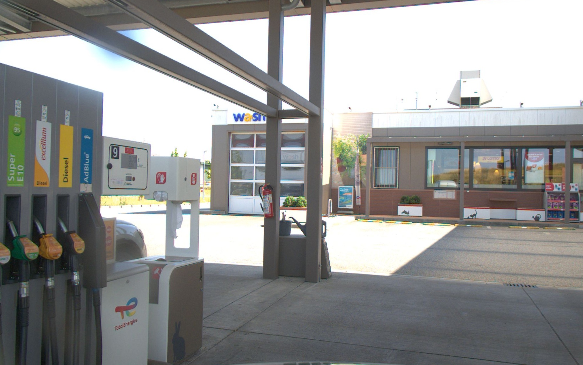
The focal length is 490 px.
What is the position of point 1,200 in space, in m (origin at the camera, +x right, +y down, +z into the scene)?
(-1.38, 0.09, 2.29)

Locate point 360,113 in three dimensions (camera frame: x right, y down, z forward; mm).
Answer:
(2893, -2827, 21949)

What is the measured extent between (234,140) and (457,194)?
1071 cm

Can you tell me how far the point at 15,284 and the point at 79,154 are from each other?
754 millimetres

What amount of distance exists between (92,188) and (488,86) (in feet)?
74.6

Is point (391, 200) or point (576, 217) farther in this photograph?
point (391, 200)

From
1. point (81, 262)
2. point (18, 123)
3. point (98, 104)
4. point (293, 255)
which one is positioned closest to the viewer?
point (18, 123)

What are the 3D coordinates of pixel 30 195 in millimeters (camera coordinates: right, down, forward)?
(-1340, 74, 2471)

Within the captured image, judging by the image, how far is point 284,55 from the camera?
7.89m

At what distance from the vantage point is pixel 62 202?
2695mm

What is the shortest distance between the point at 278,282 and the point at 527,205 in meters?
15.7

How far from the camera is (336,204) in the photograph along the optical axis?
22158mm

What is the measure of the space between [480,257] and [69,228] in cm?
944

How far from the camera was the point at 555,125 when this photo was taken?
19641 mm

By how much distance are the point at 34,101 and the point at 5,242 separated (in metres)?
0.69

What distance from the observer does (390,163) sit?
79.5 ft

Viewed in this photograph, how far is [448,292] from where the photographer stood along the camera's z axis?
6.86 meters

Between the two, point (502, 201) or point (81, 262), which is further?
point (502, 201)

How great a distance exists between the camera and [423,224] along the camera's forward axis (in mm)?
18565

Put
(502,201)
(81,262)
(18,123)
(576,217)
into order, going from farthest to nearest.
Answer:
(502,201) → (576,217) → (81,262) → (18,123)

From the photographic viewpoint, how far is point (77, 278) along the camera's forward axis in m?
2.61

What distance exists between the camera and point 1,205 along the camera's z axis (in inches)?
91.1

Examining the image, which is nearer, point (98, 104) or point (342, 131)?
point (98, 104)
